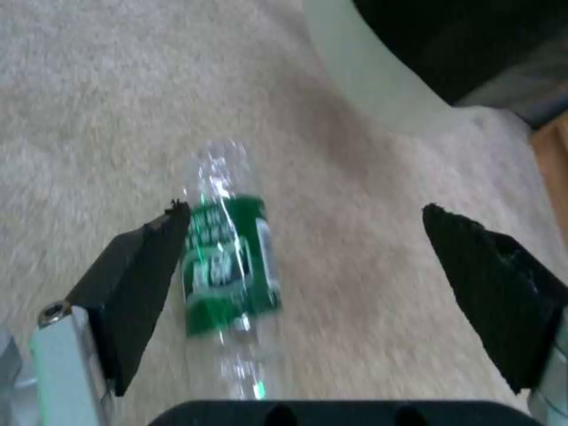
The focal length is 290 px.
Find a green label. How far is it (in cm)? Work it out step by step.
Position in the image: (229, 278)
Endpoints: (181, 271), (272, 256)
Apparent size = sqrt((272 - 181)^2 + (271 - 256)^2) = 92 px
Real size: about 5.2 cm
Depth = focal length * real size / apparent size = 290 * 5.2 / 92 = 16.4 cm
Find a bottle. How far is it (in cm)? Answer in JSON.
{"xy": [235, 355], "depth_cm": 16.0}
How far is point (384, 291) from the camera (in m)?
0.276
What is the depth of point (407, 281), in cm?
29.7
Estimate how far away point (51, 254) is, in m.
0.164
